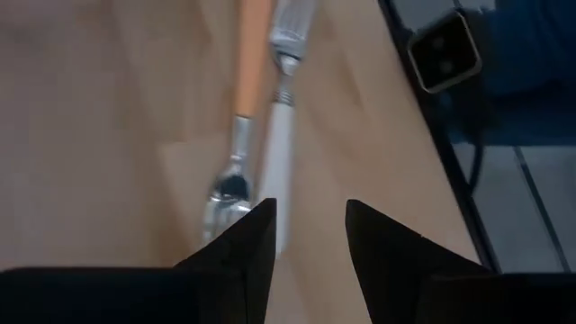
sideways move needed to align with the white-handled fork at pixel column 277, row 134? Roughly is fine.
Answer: Left by 2 cm.
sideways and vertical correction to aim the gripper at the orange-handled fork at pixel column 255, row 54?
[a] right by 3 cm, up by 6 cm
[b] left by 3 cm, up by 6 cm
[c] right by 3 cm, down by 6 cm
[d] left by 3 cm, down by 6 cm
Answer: b
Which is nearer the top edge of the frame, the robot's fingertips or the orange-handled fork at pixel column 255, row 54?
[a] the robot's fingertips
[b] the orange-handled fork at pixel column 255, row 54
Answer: b
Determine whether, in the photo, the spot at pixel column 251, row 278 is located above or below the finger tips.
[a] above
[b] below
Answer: b
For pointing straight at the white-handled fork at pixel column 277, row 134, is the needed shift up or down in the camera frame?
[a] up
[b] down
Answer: a
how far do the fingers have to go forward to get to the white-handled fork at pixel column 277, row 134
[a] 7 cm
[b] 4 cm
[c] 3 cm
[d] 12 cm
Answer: a
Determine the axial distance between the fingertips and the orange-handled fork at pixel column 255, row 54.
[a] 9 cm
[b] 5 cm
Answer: a
